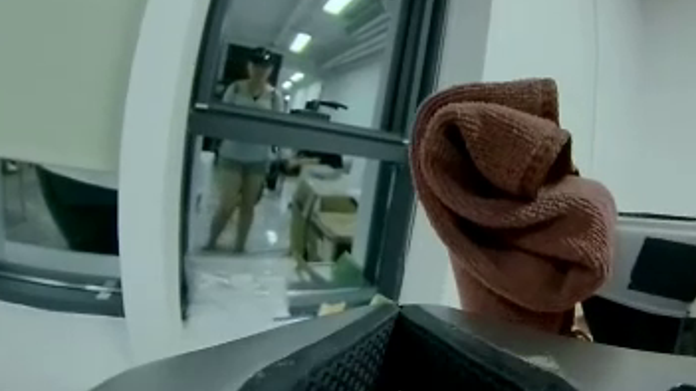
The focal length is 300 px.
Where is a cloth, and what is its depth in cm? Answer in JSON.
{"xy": [524, 229], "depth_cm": 8.0}
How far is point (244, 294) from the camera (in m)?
0.89
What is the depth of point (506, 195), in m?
0.08
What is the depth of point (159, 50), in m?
0.47
